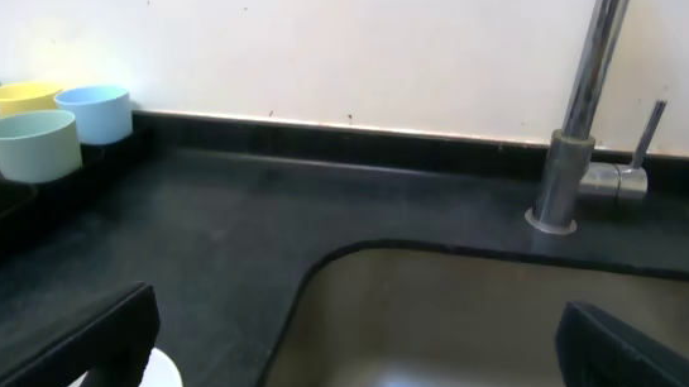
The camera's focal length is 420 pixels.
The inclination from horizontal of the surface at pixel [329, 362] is 8°.
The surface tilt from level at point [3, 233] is 89°.
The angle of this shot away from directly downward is 58°.
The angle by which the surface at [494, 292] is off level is 13°.
